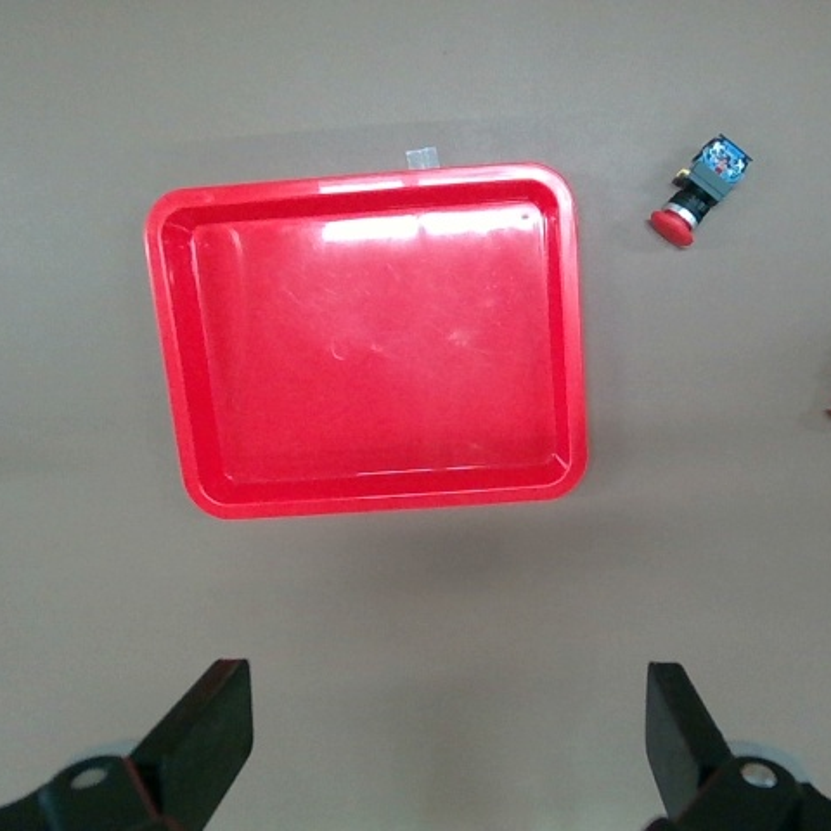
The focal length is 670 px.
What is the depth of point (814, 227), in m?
0.53
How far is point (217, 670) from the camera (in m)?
0.14
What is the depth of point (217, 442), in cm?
56.6
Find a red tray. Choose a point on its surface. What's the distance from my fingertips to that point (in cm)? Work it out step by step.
Where the fingertips would meet: at (451, 676), depth ≈ 16.4 cm
Red tray: at (371, 333), depth ≈ 54.9 cm
Forward = object depth − fingertip depth = 54.9 − 16.4 = 38.5 cm
Right of the fingertips ≈ -9.0 cm
Down from the fingertips ≈ -13.6 cm
Straight-line distance = √(forward² + right² + down²) = √(38.5² + (-9.0)² + (-13.6)²) = 41.8 cm
